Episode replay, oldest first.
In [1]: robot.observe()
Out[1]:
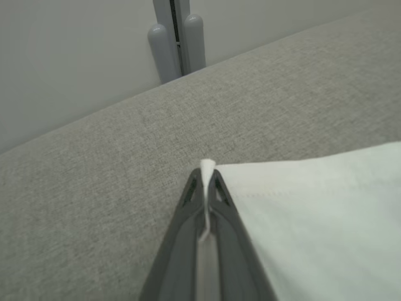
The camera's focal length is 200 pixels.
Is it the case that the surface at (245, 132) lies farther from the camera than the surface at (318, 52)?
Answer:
no
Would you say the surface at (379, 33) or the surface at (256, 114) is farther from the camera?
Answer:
surface at (379, 33)
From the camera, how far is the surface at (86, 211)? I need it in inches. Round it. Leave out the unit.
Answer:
4
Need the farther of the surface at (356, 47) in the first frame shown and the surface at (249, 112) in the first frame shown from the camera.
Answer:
surface at (356, 47) in the first frame shown
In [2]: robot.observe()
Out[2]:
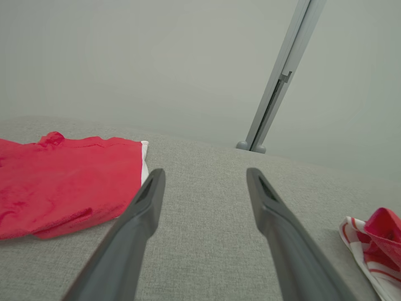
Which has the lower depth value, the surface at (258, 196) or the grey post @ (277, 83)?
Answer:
surface at (258, 196)
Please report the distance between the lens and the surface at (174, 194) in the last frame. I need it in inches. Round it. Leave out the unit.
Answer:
10
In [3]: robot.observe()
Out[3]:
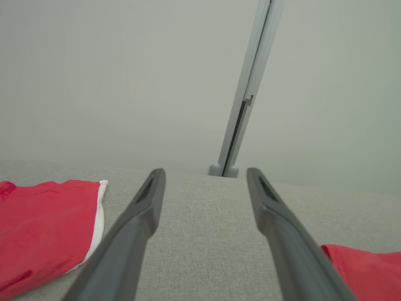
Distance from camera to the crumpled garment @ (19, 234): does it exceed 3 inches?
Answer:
yes
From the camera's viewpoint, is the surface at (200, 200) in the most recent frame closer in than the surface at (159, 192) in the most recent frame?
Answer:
no
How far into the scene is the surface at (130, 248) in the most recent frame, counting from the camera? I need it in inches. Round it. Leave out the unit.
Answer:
3
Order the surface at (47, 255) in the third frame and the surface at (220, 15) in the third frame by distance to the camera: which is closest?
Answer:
surface at (47, 255) in the third frame
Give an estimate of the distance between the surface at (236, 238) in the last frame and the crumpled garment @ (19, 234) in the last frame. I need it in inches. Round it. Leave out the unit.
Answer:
9
